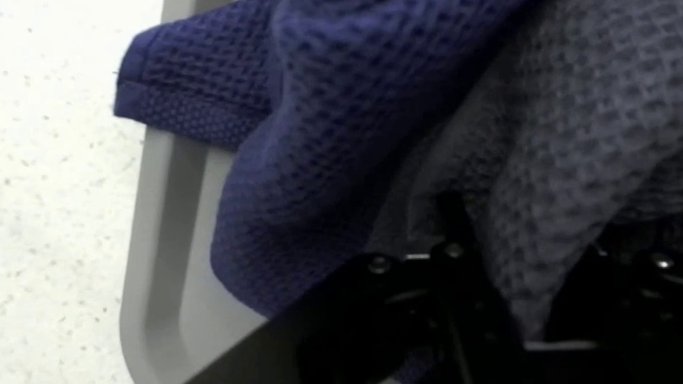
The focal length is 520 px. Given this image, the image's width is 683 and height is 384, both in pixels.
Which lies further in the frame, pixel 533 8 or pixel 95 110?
pixel 95 110

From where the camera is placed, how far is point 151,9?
216 millimetres

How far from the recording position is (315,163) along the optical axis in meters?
0.135

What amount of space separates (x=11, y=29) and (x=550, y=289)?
23.8cm

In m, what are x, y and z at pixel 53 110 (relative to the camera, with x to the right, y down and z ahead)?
(-0.124, -0.036, 0.238)

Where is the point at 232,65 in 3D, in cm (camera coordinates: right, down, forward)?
(-3.8, -4.5, 18.7)

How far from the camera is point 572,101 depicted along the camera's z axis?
109 mm

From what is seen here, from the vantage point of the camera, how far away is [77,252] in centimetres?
25.7

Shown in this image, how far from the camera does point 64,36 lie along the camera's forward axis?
8.96 inches

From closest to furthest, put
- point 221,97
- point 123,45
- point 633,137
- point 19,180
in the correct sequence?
point 633,137
point 221,97
point 123,45
point 19,180

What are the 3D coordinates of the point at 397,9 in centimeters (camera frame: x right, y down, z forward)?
(1.2, -3.8, 10.7)

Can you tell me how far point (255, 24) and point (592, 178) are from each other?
4.90 inches

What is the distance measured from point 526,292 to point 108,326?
0.719ft

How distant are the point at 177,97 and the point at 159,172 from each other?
1.40 inches

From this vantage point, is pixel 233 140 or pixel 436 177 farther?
pixel 233 140

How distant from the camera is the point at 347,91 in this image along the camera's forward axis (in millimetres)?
115

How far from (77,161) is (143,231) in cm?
4.9

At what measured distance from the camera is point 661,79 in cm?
9.9

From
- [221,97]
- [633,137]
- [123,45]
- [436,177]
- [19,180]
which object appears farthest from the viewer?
[19,180]

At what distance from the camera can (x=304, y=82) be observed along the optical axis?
0.382ft

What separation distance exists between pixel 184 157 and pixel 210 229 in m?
0.035

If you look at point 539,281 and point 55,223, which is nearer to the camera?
point 539,281

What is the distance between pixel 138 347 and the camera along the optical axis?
24.3cm
